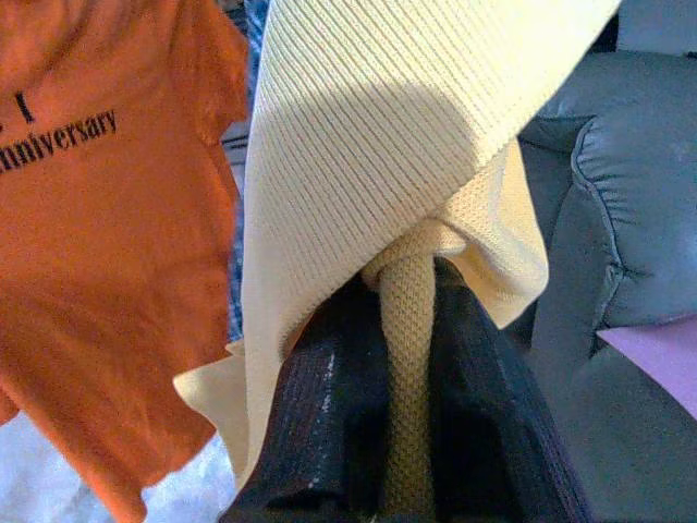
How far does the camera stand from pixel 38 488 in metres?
0.780

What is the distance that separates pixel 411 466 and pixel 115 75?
0.471 meters

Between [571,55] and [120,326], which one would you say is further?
[120,326]

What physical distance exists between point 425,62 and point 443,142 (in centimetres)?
1.2

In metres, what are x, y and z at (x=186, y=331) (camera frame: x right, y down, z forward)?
(-0.212, 0.098, 0.569)

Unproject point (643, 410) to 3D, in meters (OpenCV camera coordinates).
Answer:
(0.273, 0.143, 0.408)

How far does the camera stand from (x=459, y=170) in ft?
0.201

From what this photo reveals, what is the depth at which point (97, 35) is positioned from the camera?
39.4cm

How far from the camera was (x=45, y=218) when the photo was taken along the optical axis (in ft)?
1.333

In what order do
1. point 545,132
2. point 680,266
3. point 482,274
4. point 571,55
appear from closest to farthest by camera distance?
point 571,55 → point 482,274 → point 680,266 → point 545,132

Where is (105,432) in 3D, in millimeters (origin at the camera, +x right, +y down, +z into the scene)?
(-284, 204, 507)

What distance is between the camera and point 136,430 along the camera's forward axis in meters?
0.541

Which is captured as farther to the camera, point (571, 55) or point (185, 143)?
point (185, 143)

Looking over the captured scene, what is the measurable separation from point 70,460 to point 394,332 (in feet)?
1.826

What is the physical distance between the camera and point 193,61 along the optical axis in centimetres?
49.1

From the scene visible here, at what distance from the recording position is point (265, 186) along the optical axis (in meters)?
0.079

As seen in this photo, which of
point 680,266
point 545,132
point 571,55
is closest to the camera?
point 571,55

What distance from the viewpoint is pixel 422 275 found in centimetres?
6.8

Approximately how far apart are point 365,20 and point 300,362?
0.051 m

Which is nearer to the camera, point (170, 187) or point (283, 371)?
point (283, 371)

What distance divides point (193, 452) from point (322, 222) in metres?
0.667

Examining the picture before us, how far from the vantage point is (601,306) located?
0.473m

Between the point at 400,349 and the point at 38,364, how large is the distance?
1.596 feet
